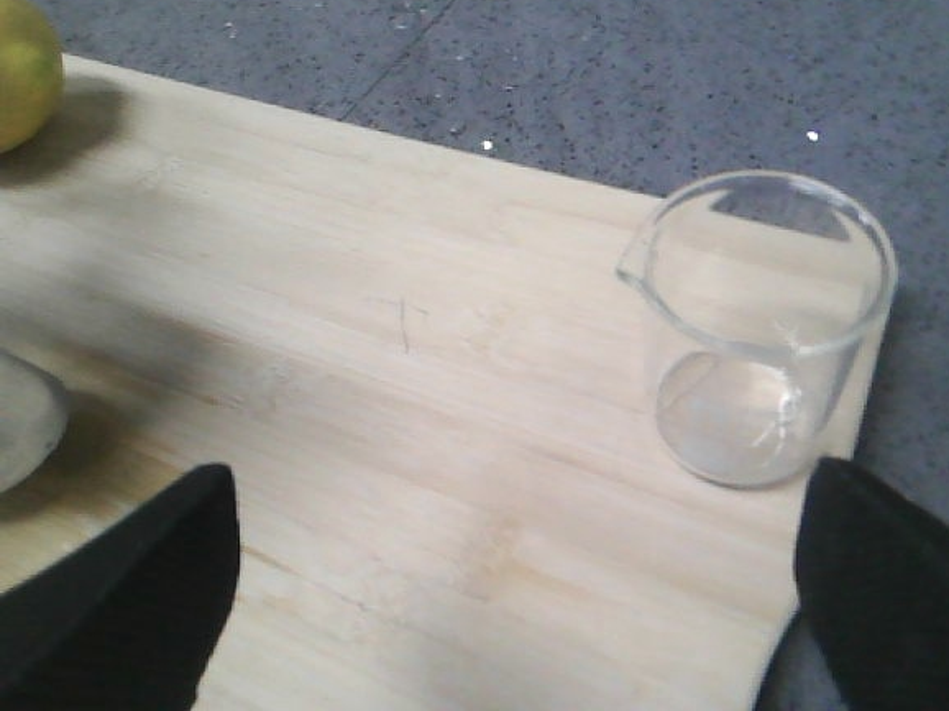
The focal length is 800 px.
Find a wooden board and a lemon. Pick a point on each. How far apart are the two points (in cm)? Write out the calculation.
Wooden board: at (385, 324), depth ≈ 23.3 cm
Lemon: at (30, 50), depth ≈ 27.5 cm
Difference across the image ≈ 15.7 cm
Depth difference = 27.5 − 23.3 = 4.2 cm
Total distance = √(difference across the image² + depth difference²) = √(15.7² + 4.2²) = 16.3 cm
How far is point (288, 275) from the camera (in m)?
0.250
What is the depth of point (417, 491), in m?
0.198
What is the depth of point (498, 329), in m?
0.227
